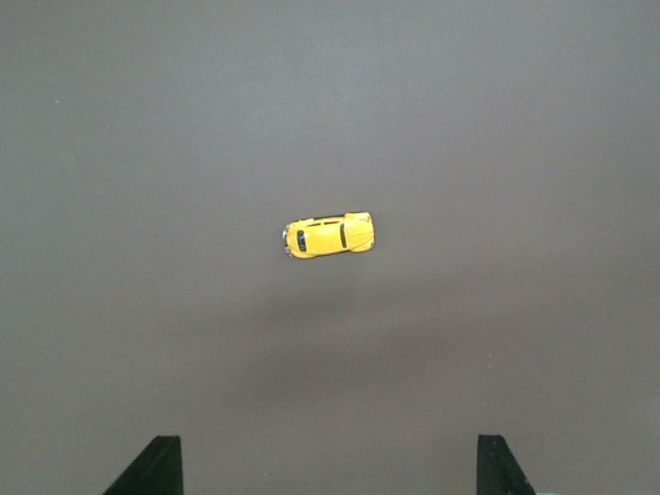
(1) What is the Euclidean distance from the gripper fingertips to the car?
[A] 0.684 metres
[B] 0.284 metres
[C] 0.440 metres
[D] 1.063 metres
Solution: C
